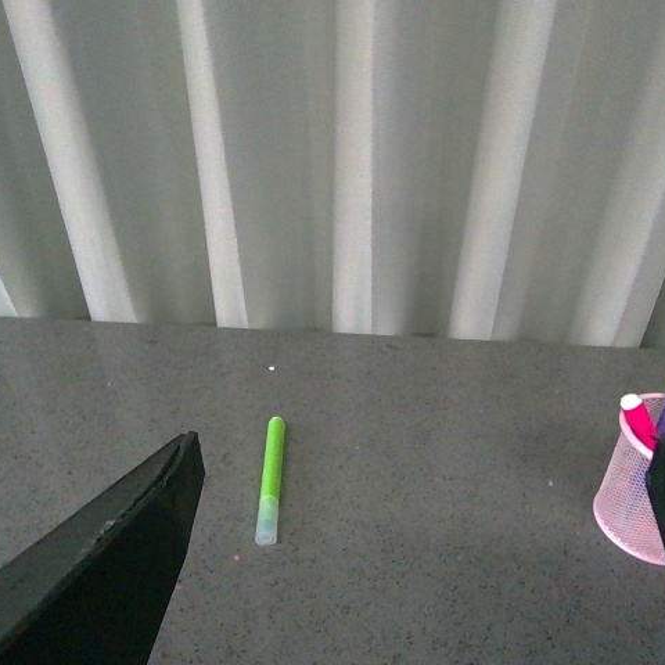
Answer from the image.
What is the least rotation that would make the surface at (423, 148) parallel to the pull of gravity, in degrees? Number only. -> 2
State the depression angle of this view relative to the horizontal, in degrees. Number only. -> 30
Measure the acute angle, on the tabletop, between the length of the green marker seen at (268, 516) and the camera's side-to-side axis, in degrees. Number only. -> 89
